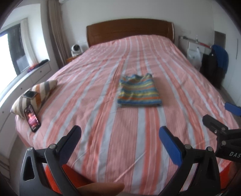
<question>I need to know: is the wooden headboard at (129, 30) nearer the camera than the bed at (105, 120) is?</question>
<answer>No</answer>
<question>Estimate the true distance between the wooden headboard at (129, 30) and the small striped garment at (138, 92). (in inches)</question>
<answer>About 66.5 in apart.</answer>
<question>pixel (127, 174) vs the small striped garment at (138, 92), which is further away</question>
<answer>The more distant is the small striped garment at (138, 92).</answer>
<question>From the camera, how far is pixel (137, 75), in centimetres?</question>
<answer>Close to 57.1 cm.</answer>
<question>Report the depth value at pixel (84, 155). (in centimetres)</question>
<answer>Looks like 24.0 cm.</answer>
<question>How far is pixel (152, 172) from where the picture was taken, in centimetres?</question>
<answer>Close to 18.5 cm.</answer>
